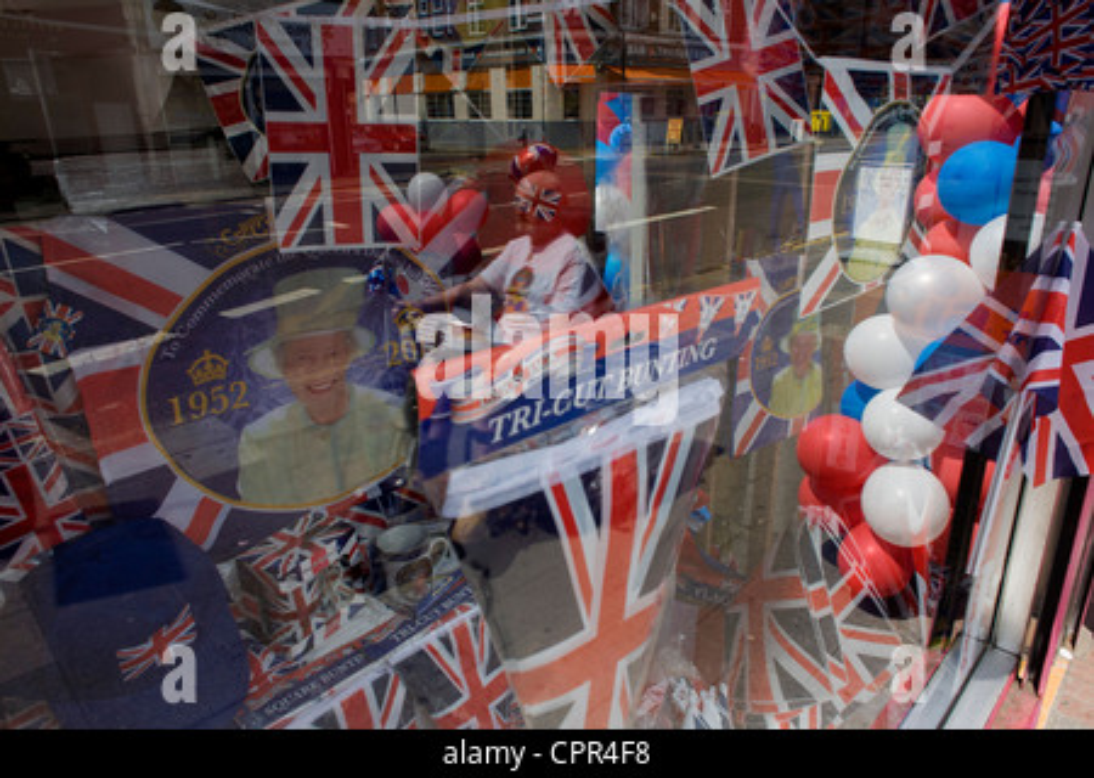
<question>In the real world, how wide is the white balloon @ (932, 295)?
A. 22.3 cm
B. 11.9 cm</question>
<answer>A.</answer>
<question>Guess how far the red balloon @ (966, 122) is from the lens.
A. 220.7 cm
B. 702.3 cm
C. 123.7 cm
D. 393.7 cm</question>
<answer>A.</answer>
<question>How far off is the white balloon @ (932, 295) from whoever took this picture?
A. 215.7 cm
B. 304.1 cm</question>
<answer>A.</answer>
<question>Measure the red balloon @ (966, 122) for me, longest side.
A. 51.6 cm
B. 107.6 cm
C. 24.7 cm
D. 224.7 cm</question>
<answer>C.</answer>
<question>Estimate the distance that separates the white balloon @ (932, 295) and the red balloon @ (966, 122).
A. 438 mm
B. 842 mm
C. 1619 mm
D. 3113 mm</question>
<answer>A.</answer>
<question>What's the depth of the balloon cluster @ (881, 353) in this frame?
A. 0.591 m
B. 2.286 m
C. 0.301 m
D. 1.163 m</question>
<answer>B.</answer>
